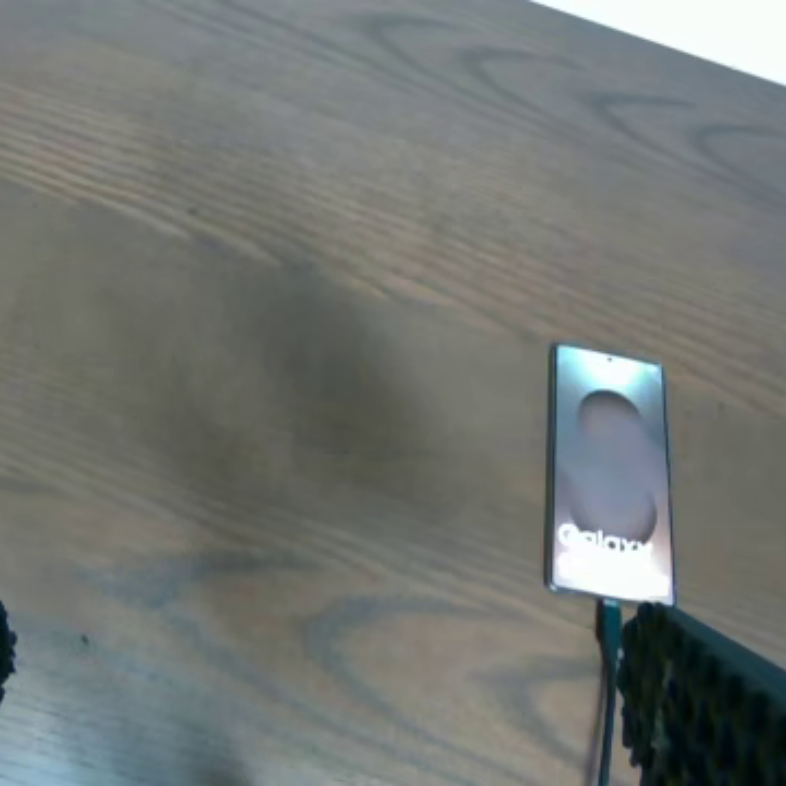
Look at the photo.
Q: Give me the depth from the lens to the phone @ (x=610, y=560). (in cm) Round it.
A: 42 cm
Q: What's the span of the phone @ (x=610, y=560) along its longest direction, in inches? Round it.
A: 6 in
